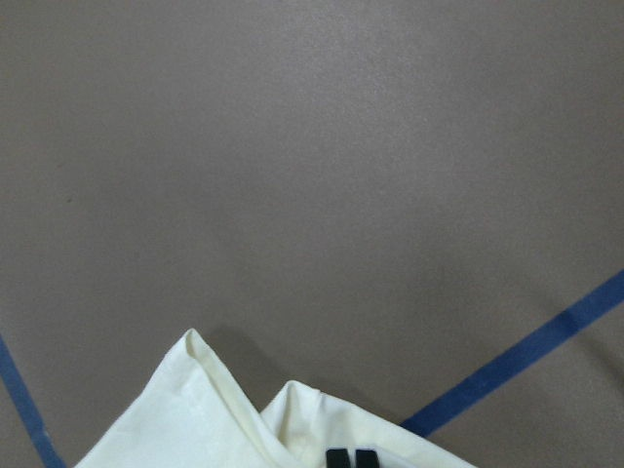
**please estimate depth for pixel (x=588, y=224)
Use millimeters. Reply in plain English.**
The camera sees pixel (x=588, y=224) at a depth of 187 millimeters.

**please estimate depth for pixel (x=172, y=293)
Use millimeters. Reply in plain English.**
The camera sees pixel (x=172, y=293) at a depth of 221 millimeters.

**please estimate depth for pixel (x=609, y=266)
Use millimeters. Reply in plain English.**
The camera sees pixel (x=609, y=266) at a depth of 183 millimeters.

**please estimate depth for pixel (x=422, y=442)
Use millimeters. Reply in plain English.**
The camera sees pixel (x=422, y=442) at a depth of 171 millimeters.

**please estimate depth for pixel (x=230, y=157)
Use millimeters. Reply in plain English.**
The camera sees pixel (x=230, y=157) at a depth of 226 millimeters.

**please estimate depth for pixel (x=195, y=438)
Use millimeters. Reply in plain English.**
The camera sees pixel (x=195, y=438) at a depth of 203 millimeters.

